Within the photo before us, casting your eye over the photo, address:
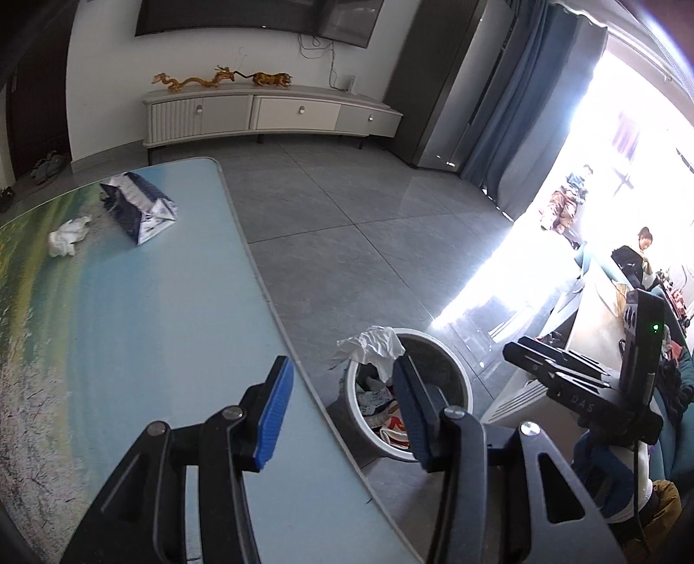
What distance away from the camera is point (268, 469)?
136mm

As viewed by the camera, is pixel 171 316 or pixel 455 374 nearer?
pixel 171 316

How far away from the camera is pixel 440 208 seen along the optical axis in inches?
59.98

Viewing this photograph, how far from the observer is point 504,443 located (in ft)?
0.206

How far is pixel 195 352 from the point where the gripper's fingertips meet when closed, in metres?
0.116

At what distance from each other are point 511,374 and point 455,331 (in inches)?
11.63

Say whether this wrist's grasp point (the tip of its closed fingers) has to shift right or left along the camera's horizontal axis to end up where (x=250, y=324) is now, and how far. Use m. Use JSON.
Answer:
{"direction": "left", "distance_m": 0.072}

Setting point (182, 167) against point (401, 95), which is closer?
point (182, 167)

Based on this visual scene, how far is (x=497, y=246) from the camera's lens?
1.456 m

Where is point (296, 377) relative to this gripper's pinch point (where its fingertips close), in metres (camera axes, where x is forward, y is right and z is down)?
(0.052, -0.033, 0.026)

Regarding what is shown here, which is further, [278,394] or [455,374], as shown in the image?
[455,374]

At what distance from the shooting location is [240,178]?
115.8cm

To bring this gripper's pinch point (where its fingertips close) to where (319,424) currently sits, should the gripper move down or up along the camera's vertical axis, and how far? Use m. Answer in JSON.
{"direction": "down", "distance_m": 0.055}

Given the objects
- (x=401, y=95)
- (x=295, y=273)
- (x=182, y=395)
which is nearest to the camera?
(x=182, y=395)

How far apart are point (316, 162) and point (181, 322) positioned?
1514 millimetres

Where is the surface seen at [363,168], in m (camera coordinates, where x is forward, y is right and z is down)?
(1.580, 0.130, -0.789)

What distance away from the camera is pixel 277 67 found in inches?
48.42

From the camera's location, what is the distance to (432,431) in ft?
0.239

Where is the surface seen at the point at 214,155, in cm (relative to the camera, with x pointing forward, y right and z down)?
(127.4, -75.1, -79.2)

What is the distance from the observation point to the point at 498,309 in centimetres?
104.6

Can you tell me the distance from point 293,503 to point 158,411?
0.350 feet

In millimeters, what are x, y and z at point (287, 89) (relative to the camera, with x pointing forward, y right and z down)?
(1257, -340, -1237)

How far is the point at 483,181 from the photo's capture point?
6.916ft

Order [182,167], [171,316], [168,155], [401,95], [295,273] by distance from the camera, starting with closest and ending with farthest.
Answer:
1. [171,316]
2. [182,167]
3. [295,273]
4. [168,155]
5. [401,95]

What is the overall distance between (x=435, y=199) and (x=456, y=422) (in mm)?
1746

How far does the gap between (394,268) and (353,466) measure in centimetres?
90.4

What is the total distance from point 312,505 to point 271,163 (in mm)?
1526
